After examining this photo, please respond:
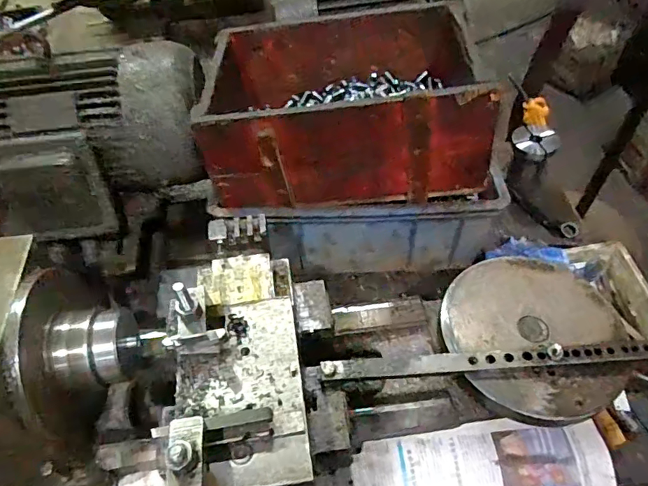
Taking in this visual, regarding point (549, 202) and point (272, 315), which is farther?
point (549, 202)

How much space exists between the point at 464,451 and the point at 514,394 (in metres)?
0.110

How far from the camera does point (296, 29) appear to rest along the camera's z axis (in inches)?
28.93

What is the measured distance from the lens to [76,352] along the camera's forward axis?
1.312ft

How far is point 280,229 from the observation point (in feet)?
2.271

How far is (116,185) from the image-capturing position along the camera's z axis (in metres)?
0.675

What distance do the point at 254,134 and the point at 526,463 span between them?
19.30 inches

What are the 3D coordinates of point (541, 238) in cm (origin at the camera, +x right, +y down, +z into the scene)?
(35.1, -0.7, 79.0)

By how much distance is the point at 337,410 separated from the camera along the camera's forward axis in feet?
1.555

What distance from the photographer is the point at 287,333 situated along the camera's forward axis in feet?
1.520

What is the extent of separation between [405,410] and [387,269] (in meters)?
0.291

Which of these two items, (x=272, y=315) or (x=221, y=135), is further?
(x=221, y=135)

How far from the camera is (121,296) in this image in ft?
2.325

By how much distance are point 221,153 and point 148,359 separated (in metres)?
0.268

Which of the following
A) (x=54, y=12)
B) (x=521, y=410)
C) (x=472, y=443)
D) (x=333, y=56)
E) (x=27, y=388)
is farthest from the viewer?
(x=54, y=12)

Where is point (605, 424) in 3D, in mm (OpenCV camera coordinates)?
(320, 206, 548)

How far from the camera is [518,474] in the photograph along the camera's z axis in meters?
0.526

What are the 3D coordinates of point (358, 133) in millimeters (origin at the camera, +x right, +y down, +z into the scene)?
(42, -131, 586)

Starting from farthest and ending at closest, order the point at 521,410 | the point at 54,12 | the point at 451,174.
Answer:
1. the point at 54,12
2. the point at 451,174
3. the point at 521,410

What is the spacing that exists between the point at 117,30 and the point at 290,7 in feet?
2.380

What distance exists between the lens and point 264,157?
613mm

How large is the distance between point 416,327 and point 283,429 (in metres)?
0.232
